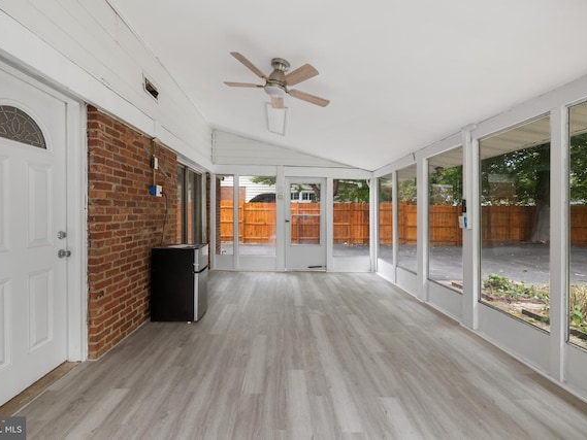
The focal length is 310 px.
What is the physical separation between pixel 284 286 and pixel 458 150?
10.8 feet

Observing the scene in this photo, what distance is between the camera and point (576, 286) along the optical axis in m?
2.31

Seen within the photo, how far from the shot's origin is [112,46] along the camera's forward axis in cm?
266

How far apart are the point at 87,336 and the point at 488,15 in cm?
364

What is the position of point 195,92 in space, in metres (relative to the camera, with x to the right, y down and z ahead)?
(-1.46, -1.90, 4.50)

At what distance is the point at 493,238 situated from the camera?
318 cm

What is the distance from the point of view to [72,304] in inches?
95.1

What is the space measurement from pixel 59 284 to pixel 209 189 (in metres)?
4.40

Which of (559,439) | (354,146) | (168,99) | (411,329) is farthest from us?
(354,146)

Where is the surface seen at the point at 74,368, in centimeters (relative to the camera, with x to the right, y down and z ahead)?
(-171, 116, 234)

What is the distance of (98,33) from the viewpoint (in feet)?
8.09

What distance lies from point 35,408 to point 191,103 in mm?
4361

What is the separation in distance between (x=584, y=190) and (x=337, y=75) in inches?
85.7

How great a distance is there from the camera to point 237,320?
3505 millimetres

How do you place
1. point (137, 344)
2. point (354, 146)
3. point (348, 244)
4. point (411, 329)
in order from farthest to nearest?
point (348, 244) > point (354, 146) > point (411, 329) > point (137, 344)

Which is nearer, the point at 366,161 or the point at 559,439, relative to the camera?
the point at 559,439

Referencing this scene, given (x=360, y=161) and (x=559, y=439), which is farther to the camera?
(x=360, y=161)

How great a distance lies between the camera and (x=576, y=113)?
7.55ft

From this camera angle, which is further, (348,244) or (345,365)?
(348,244)

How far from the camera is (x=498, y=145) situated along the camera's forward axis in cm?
313

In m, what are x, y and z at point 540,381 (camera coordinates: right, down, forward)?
(1.83, 1.20, 2.33)

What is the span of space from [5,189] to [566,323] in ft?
13.0

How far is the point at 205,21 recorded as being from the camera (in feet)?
8.66
